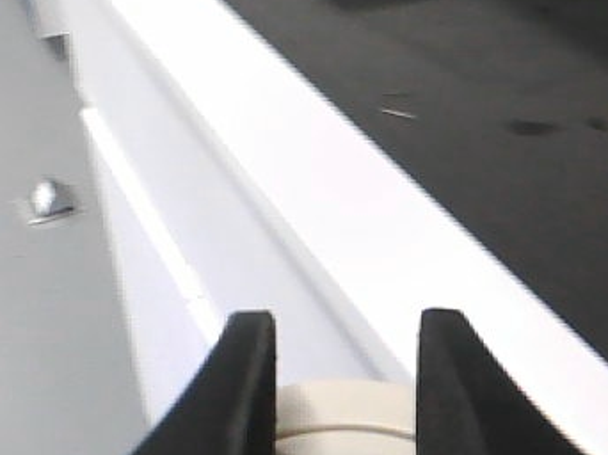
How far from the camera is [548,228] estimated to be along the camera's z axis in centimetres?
40.5

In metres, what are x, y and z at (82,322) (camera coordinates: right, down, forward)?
(-0.400, 0.170, 1.632)

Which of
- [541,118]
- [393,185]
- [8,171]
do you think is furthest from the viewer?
[8,171]

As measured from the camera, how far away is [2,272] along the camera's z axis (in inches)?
69.54

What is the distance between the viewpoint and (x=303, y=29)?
0.60 metres

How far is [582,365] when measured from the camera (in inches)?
12.14

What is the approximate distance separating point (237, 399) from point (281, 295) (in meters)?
0.38

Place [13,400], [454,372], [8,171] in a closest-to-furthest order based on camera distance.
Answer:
[454,372], [13,400], [8,171]

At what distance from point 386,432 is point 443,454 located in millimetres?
18

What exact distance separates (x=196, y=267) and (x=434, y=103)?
268 mm

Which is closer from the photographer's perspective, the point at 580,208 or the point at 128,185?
the point at 580,208

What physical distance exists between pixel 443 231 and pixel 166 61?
0.25m

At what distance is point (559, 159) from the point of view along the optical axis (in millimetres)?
454

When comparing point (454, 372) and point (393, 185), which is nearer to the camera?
point (454, 372)

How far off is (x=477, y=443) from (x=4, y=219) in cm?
194.5

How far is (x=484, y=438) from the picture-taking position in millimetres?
87

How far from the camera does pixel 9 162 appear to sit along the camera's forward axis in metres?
2.11

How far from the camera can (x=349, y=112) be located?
0.50 meters

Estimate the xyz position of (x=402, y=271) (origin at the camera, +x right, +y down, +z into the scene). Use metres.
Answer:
(0.040, 0.018, 0.357)

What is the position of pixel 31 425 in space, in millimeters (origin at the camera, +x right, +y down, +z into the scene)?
(-430, 311, 1447)

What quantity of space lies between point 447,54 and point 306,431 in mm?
478

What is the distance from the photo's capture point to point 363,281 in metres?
0.35

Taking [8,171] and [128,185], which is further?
[8,171]
